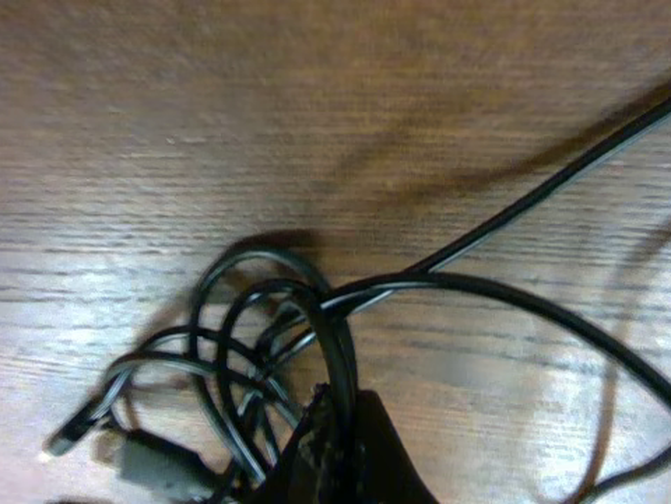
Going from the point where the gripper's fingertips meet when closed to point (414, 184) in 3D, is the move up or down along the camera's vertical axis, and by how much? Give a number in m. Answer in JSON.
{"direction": "up", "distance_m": 0.049}

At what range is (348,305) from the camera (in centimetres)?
10.9

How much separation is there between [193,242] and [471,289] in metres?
0.07

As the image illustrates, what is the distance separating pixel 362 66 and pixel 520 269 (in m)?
0.06

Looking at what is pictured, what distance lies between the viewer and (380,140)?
9.8cm

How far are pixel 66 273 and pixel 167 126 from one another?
2.24 inches

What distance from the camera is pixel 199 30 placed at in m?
0.09

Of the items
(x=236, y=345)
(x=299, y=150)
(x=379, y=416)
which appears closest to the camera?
(x=379, y=416)

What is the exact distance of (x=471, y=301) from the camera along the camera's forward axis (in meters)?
0.11

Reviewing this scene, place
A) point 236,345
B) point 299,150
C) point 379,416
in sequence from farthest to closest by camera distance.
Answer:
point 236,345 > point 299,150 > point 379,416

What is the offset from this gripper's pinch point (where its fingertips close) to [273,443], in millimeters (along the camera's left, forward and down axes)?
(23, 47, 26)

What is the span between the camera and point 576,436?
129 mm

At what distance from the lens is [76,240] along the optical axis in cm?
12.4

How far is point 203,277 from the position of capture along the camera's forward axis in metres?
0.12

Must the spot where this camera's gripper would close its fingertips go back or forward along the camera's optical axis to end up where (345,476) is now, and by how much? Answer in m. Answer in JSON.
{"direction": "back", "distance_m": 0.027}

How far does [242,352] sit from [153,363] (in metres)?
0.03

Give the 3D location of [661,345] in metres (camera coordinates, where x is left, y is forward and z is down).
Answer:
(-0.083, 0.110, 0.024)

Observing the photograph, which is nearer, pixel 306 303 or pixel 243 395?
pixel 306 303

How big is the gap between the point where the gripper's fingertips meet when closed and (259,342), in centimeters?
4.1

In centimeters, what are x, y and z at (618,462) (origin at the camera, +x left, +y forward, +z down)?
(-8.5, 13.1, 6.3)

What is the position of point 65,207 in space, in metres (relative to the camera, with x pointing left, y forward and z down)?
(0.070, 0.119, -0.011)

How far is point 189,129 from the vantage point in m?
0.10

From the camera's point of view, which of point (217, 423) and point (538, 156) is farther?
point (217, 423)

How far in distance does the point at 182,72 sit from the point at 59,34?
0.03m

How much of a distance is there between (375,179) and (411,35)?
0.03m

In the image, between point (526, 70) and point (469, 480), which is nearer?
point (526, 70)

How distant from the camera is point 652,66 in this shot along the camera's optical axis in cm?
8.2
